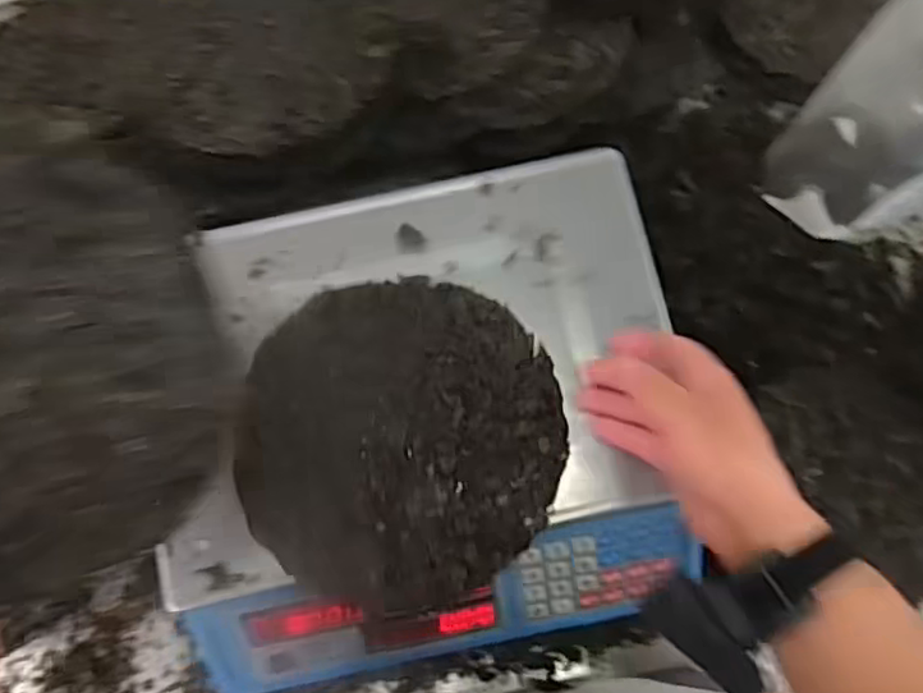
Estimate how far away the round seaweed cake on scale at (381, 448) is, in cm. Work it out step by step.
Opposite edges: (399, 278), (399, 620)
Physical size ≈ 20.3 cm
Size in the image = 620 - 278 = 342 px
Focal length ≈ 810 px
Distance from the camera = focal length * physical size / size in the image = 810 * 20.3 / 342 = 48.1 cm
